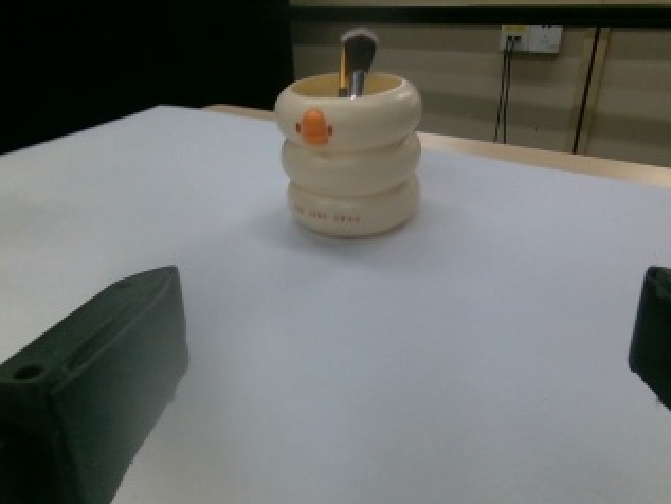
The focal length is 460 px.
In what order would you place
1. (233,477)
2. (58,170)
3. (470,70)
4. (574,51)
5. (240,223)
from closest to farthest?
1. (233,477)
2. (240,223)
3. (58,170)
4. (574,51)
5. (470,70)

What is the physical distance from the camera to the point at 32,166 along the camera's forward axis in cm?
52.0

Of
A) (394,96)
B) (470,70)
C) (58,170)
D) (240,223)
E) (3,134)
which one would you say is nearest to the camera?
(394,96)

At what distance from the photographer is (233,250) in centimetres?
33.5

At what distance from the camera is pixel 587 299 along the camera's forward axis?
0.836ft

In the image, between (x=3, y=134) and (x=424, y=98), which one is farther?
(x=424, y=98)

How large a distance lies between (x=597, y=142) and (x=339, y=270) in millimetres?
1378

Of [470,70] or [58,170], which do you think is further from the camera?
[470,70]

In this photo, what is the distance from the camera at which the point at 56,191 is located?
453mm

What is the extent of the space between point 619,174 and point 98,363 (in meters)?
0.495

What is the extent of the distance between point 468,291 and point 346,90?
177mm

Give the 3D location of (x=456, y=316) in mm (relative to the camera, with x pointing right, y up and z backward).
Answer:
(68, -36, -253)

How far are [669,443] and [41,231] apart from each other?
0.436 meters

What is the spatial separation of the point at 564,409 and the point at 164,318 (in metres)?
0.182

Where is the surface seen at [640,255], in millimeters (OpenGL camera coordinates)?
(199, -2, -285)

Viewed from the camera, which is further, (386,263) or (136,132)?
(136,132)

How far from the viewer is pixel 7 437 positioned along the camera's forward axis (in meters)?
0.058

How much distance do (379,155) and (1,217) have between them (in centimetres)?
33.8

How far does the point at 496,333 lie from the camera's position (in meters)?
0.239

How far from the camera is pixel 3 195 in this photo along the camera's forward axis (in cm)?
45.6

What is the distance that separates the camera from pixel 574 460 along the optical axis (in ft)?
0.573

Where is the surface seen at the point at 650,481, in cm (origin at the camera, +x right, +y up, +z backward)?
(11.8, -8.6, -16.4)

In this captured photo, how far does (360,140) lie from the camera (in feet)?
0.950
